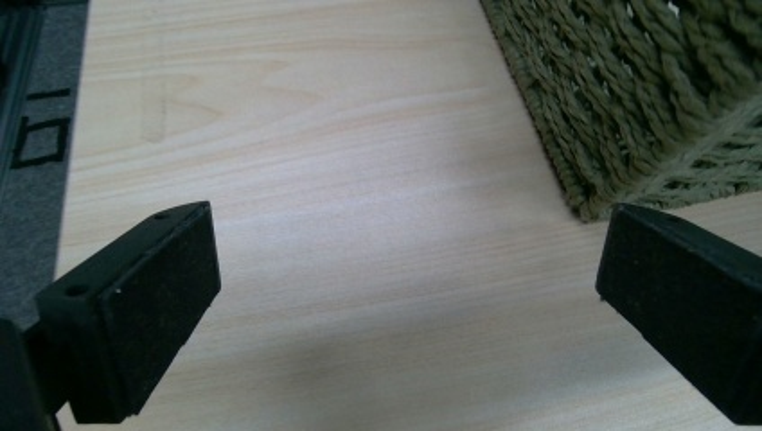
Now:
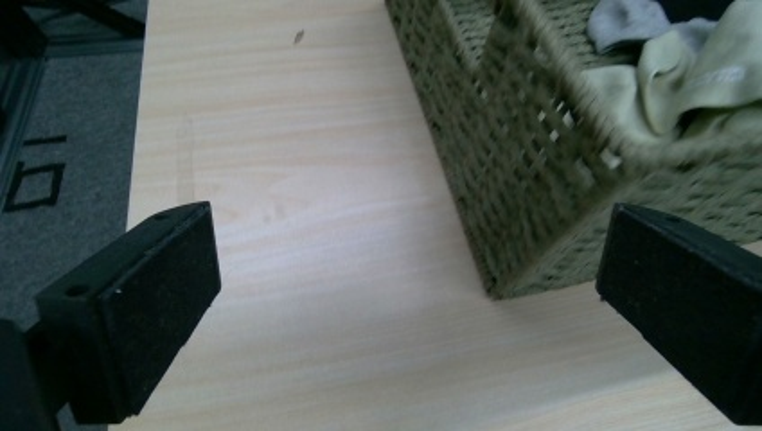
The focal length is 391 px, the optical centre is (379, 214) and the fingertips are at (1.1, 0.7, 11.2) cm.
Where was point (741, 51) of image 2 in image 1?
out of view
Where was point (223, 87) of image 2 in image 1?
out of view
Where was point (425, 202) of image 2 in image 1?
[478, 94]
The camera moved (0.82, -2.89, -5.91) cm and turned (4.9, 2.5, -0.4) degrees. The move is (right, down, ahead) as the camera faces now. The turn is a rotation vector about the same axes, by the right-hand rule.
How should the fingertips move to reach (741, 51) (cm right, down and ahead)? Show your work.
Same point in image 1: out of view, so can't triangulate
Estimated depth ≈ 20.1 cm
Right of the camera ≈ 18.8 cm
Down from the camera ≈ -8.5 cm
Offset = (right, down, depth) − fingertips = (18.8, -8.5, 20.1) − (1.1, 0.7, 11.2) = (17.7, -9.2, 8.9) cm
Between the fingers? no
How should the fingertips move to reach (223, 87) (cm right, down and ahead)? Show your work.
Same point in image 1: out of view, so can't triangulate
Estimated depth ≈ 26.5 cm
Right of the camera = (x − centre x) × depth / focal length = (223 − 379) × 26.5 / 391 = -10.6 cm
Down from the camera = (y − centre y) × depth / focal length = (87 − 214) × 26.5 / 391 = -8.6 cm
Offset = (right, down, depth) − fingertips = (-10.6, -8.6, 26.5) − (1.1, 0.7, 11.2) = (-11.7, -9.3, 15.3) cm
Between the fingers? no
